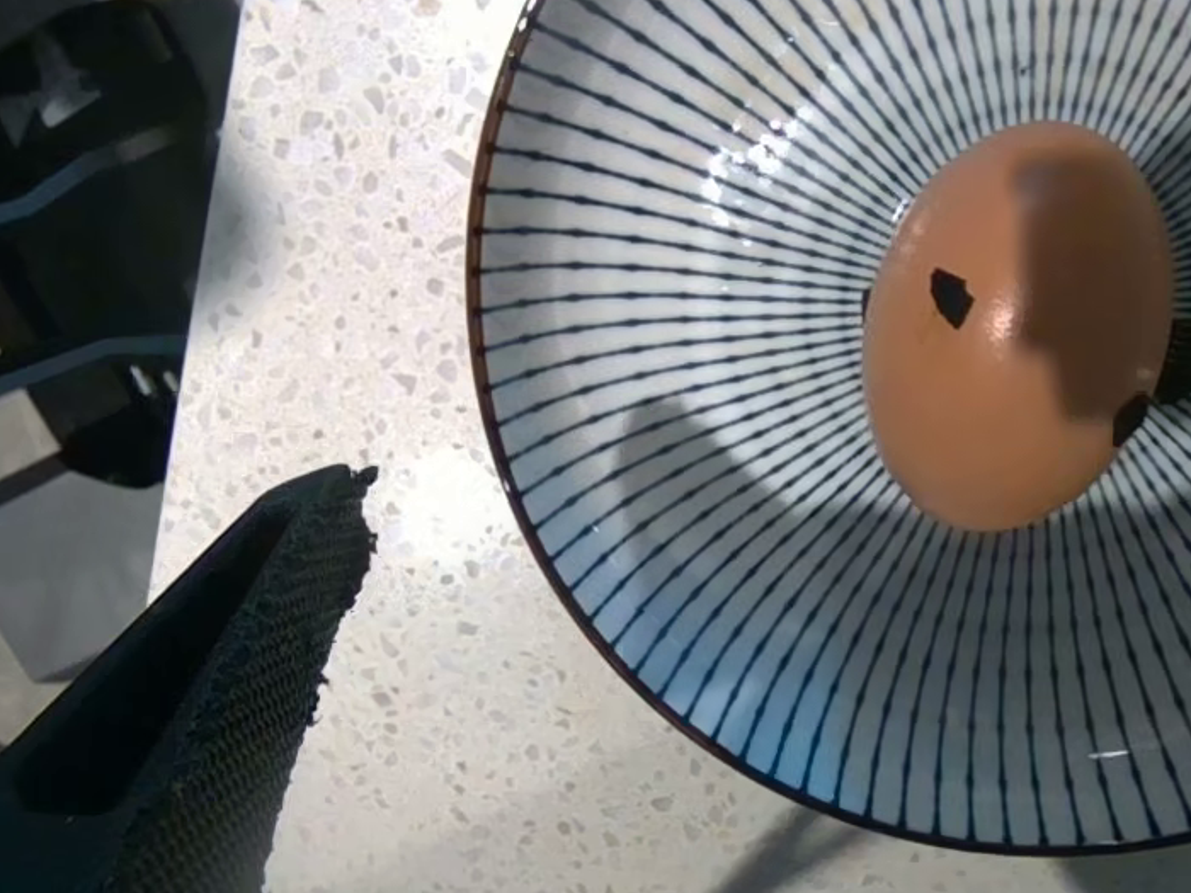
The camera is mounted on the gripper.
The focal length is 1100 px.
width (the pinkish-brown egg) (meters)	0.041
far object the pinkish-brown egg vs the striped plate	striped plate
